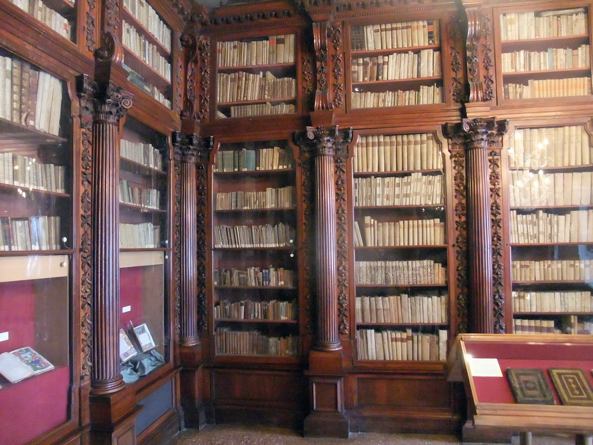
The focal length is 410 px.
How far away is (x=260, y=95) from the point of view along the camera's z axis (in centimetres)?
379

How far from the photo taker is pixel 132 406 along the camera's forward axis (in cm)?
268

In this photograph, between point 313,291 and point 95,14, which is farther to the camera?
point 313,291

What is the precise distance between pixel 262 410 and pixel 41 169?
2.61 metres

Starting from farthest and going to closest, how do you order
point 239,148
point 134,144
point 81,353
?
point 239,148
point 134,144
point 81,353

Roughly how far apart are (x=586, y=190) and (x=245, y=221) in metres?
2.85

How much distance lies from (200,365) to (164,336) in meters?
0.46

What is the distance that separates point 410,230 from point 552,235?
1.13 metres

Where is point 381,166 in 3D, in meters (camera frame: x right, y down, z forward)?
(0.74, -0.49, 3.60)

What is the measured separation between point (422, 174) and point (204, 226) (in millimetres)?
1970

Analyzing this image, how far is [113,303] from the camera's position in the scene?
8.43ft

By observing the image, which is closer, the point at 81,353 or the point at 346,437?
the point at 81,353

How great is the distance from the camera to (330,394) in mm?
3412

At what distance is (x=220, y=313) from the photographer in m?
3.75

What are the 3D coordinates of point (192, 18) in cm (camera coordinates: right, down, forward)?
(-94, -184, 375)

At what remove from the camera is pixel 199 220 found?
3742 mm

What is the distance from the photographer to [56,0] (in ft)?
7.83

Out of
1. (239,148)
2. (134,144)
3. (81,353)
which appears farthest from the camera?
(239,148)

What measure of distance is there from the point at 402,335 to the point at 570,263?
57.9 inches

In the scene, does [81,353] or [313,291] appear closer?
[81,353]

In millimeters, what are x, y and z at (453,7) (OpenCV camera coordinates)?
(1333, -1830, 3520)

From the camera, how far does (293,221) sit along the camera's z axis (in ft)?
12.1

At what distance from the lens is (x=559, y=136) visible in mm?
3398
